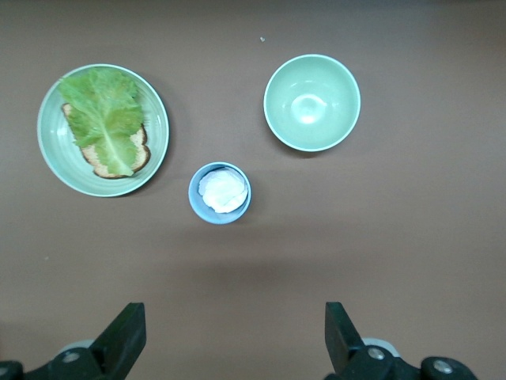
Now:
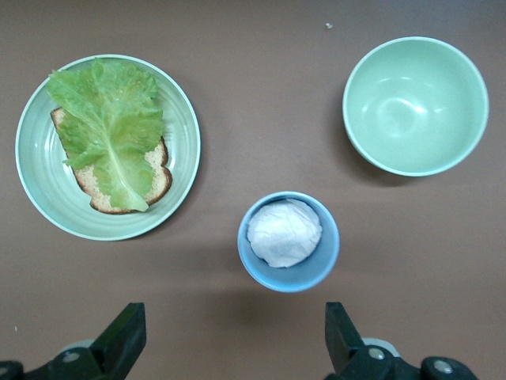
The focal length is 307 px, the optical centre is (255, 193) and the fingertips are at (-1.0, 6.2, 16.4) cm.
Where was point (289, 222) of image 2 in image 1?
[228, 182]
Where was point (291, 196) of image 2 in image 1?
[226, 165]
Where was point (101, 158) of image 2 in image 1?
[99, 140]
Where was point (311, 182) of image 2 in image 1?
[249, 155]
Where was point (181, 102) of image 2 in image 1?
[154, 98]
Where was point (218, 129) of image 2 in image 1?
[183, 117]
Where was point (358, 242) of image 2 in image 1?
[282, 198]
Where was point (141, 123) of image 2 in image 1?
[126, 114]
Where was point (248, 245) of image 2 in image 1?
[200, 198]
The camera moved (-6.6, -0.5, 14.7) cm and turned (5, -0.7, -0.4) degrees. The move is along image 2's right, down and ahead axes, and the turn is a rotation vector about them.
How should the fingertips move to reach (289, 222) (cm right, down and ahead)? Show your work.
In image 1: (228, 182)
Lens distortion: small
Without the rotation = (228, 182) rotated by (-5, 0.7, 0.4) degrees = (232, 209)
Shift in x = 232 - 289 = -57 px
Pixels from centre = 232 - 255 = -23 px
Depth = (focal length * move right - pixels from centre * move ahead) / shift = (307 * (-6.6) - (-23) * 14.7) / (-57) = (-2026.2 - (-338.1)) / (-57) = -1688.1 / (-57) = 29.6 cm
Right of the camera = (x - centre x) * depth / focal length = (289 - 255) * 29.6 / 307 = 3.3 cm
Down from the camera = (y - centre y) * depth / focal length = (222 - 193) * 29.6 / 307 = 2.8 cm
Offset = (right, down, depth) - fingertips = (3.3, 2.8, 29.6) - (-1.0, 6.2, 16.4) = (4.3, -3.4, 13.2) cm
Is that point where the fingertips would close? no
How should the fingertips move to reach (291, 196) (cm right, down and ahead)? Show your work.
In image 1: (226, 165)
Lens distortion: small
Without the rotation = (226, 165) rotated by (-5, 0.7, 0.4) degrees = (230, 192)
Shift in x = 230 - 291 = -61 px
Pixels from centre = 230 - 255 = -25 px
Depth = (focal length * move right - pixels from centre * move ahead) / shift = (307 * (-6.6) - (-25) * 14.7) / (-61) = (-2026.2 - (-367.5)) / (-61) = -1658.7 / (-61) = 27.2 cm
Right of the camera = (x - centre x) * depth / focal length = (291 - 255) * 27.2 / 307 = 3.2 cm
Down from the camera = (y - centre y) * depth / focal length = (196 - 193) * 27.2 / 307 = 0.3 cm
Offset = (right, down, depth) - fingertips = (3.2, 0.3, 27.2) - (-1.0, 6.2, 16.4) = (4.2, -5.9, 10.8) cm
Is that point where the fingertips would close? no
